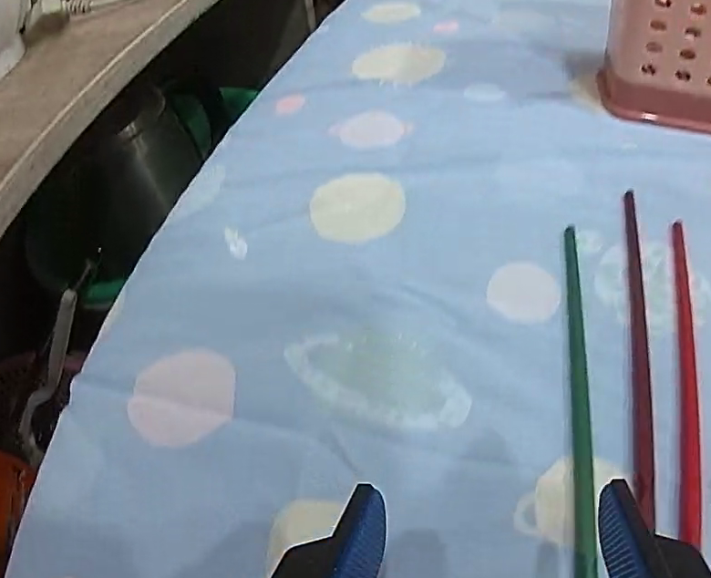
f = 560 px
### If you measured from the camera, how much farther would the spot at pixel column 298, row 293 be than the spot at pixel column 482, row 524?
It's 73 mm farther away.

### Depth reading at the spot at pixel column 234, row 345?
I'd estimate 226 mm.

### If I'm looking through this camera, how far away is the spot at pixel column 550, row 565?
About 150 mm.

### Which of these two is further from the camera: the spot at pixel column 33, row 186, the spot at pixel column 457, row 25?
The more distant is the spot at pixel column 457, row 25.

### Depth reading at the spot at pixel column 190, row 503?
About 185 mm.

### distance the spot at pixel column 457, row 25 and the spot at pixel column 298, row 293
It comes to 261 mm.

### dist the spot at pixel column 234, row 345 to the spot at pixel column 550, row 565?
Close to 146 mm.

